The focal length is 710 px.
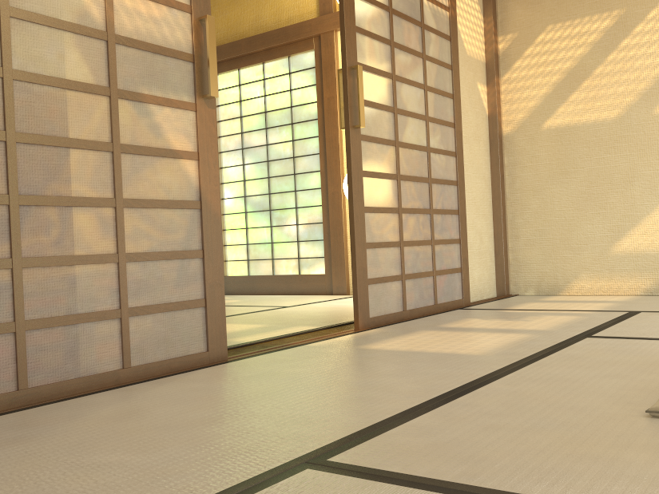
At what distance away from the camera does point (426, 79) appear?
417cm

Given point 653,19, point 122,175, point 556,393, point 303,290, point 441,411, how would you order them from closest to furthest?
point 441,411 → point 556,393 → point 122,175 → point 653,19 → point 303,290

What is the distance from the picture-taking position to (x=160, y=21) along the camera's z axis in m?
2.47

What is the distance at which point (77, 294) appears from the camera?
2.15m

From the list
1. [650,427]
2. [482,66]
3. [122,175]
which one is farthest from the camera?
[482,66]

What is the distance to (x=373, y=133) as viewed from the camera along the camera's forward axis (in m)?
3.65

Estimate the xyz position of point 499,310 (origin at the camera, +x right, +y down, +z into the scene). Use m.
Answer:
(0.96, 0.36, 4.06)

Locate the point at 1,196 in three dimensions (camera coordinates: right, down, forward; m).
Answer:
(-0.92, -0.14, 1.95)

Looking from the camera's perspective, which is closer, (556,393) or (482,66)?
(556,393)

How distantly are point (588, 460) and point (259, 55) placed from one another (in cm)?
570

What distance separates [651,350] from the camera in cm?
247

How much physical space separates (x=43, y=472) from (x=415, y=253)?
9.35ft

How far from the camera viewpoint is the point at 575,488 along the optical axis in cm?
116

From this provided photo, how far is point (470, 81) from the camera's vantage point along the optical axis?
495 cm

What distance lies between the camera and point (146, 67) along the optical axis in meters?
2.41

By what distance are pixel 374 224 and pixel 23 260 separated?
1.97 metres

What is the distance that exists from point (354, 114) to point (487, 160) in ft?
6.38

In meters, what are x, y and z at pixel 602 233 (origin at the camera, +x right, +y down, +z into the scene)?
(1.84, -0.09, 4.86)

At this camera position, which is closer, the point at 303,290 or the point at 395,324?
the point at 395,324

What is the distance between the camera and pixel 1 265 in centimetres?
194

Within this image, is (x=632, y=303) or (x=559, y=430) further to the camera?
(x=632, y=303)

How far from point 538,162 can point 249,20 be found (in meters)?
3.04

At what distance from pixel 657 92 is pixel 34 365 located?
13.7 ft
